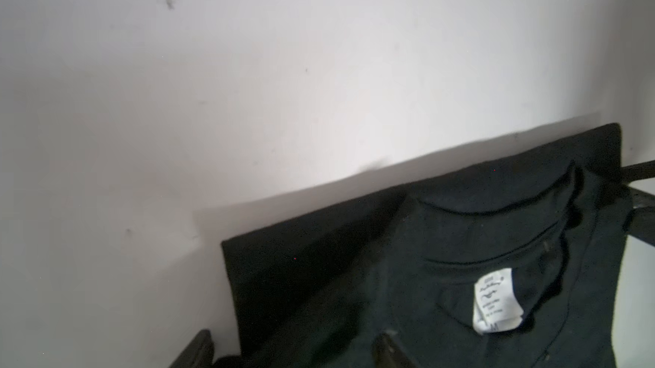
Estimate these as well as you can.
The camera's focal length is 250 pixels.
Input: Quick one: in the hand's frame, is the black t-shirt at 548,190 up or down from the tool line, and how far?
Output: Up by 2.9 centimetres.
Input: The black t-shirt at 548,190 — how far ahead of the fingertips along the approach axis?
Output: 6.8 centimetres.
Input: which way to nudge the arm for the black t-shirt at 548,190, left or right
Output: Right.
